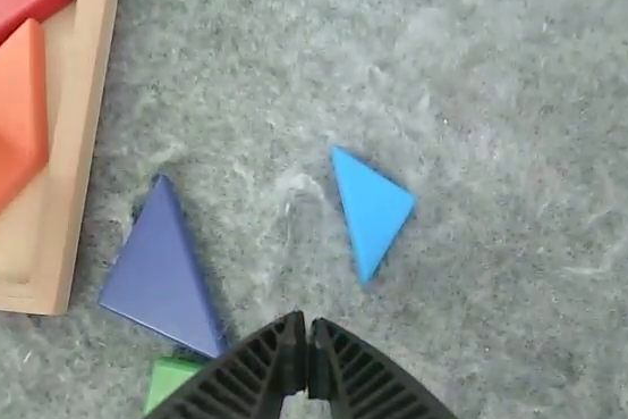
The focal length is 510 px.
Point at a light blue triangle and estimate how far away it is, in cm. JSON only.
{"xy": [371, 209], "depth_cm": 17.5}
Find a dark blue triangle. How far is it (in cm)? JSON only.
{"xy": [166, 271], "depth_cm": 17.0}
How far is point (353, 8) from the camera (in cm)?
18.8
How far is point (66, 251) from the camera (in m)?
0.170
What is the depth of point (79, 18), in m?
0.174
